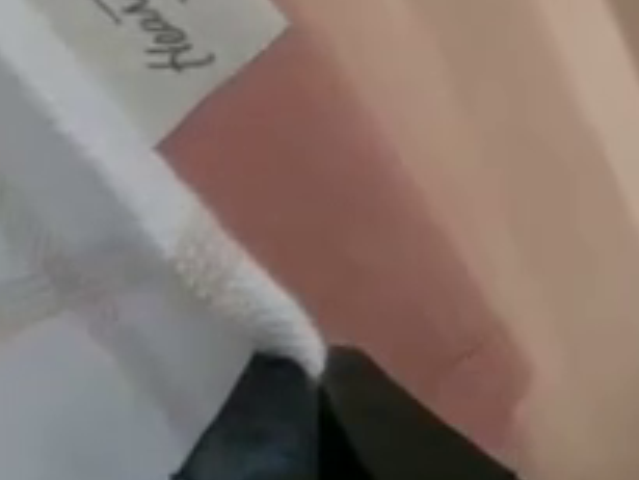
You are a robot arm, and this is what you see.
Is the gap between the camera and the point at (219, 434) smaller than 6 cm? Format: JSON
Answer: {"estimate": false}
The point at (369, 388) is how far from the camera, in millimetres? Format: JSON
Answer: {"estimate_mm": 95}
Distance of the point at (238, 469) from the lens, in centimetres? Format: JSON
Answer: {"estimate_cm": 7.5}
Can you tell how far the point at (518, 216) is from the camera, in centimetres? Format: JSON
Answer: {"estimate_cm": 23.1}
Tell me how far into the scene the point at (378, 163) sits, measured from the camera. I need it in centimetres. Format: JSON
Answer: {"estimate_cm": 21.1}
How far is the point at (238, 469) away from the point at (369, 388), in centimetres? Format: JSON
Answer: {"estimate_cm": 2.2}
